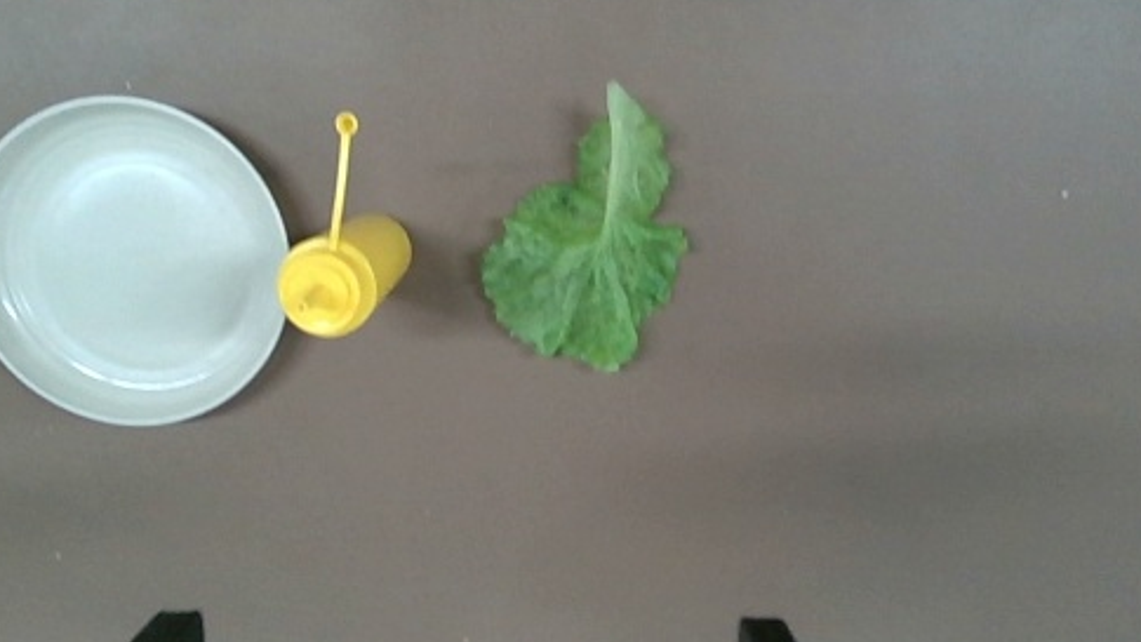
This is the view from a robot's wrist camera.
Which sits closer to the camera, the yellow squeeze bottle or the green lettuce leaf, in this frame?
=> The closer one is the yellow squeeze bottle.
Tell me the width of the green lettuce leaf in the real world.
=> 14.2 cm, roughly.
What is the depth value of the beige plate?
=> The depth is 55.9 cm.
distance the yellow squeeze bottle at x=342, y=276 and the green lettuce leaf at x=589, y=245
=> Around 17.7 cm.
